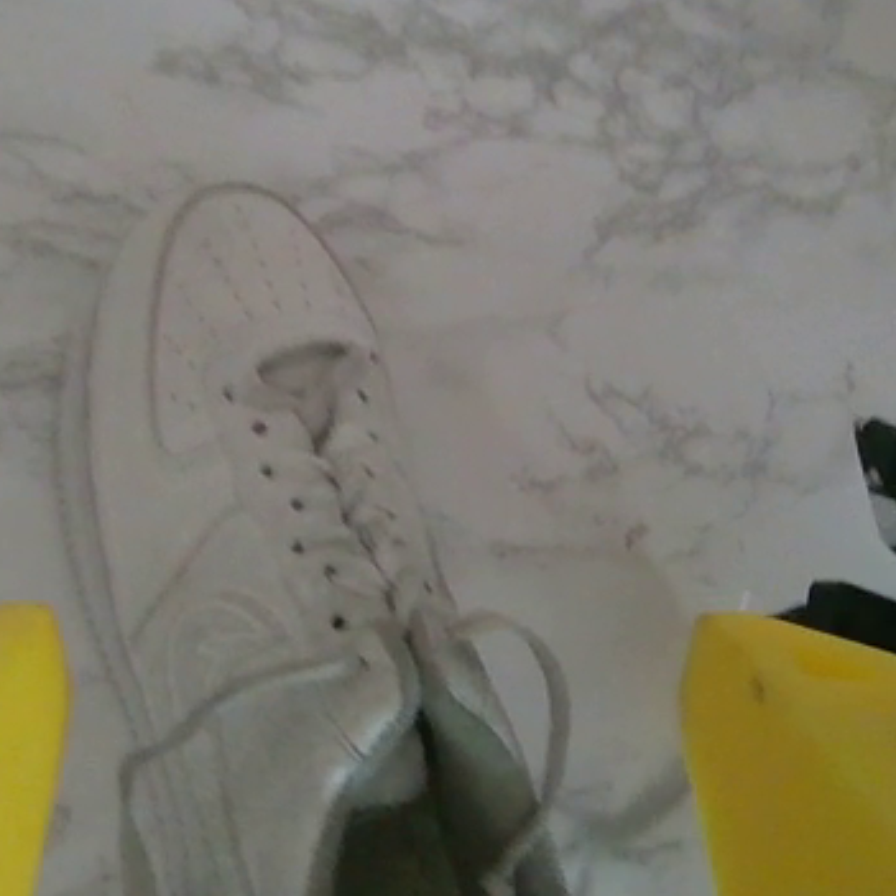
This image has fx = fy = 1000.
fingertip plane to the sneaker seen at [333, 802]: 0.068 m
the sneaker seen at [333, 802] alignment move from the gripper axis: 0.009 m left / 0.115 m down
